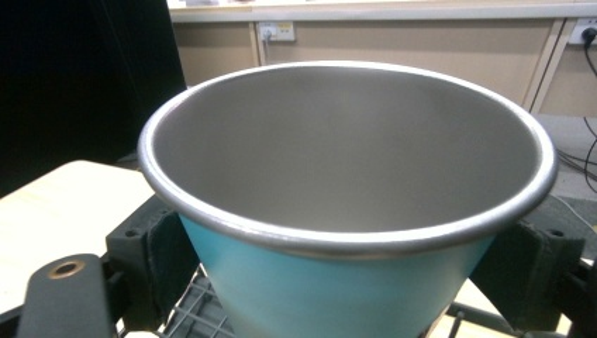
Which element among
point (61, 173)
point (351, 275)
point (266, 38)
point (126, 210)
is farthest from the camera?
point (266, 38)

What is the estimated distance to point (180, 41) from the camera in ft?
5.226

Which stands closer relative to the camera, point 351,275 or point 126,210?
point 351,275

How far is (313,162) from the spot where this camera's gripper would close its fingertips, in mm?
23

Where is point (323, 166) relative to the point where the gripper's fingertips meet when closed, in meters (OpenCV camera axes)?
(0.002, -0.007, 0.022)

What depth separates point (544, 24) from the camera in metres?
1.056

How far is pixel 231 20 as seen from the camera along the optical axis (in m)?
1.401

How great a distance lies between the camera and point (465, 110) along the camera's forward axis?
3.34 inches

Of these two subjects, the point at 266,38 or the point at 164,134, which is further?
the point at 266,38

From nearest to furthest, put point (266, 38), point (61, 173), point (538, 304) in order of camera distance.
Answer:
1. point (538, 304)
2. point (61, 173)
3. point (266, 38)

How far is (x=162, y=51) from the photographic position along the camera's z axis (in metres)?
1.167

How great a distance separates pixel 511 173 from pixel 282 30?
1.428 m

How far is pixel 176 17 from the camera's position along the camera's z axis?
4.947ft

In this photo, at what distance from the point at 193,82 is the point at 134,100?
55.0 cm

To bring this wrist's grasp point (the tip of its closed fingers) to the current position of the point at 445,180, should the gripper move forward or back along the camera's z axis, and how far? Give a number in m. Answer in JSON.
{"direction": "back", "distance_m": 0.020}

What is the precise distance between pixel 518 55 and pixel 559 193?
26.92 inches

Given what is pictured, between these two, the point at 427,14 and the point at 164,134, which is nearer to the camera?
the point at 164,134

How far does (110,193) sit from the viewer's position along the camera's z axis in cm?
42.2

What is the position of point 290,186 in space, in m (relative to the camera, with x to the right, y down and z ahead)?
(-0.003, 0.008, 0.134)

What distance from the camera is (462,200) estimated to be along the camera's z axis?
0.277 ft

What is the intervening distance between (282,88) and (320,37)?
1319 millimetres

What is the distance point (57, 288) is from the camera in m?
0.056

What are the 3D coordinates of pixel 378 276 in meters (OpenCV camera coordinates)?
(0.012, 0.016, 0.047)

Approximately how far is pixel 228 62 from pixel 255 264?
162.4 centimetres

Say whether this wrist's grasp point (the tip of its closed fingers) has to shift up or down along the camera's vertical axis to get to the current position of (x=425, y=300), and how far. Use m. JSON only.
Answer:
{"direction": "down", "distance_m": 0.017}

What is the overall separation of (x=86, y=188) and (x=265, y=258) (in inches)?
19.39

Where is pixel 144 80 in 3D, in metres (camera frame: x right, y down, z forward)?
(-0.597, -0.341, 1.183)
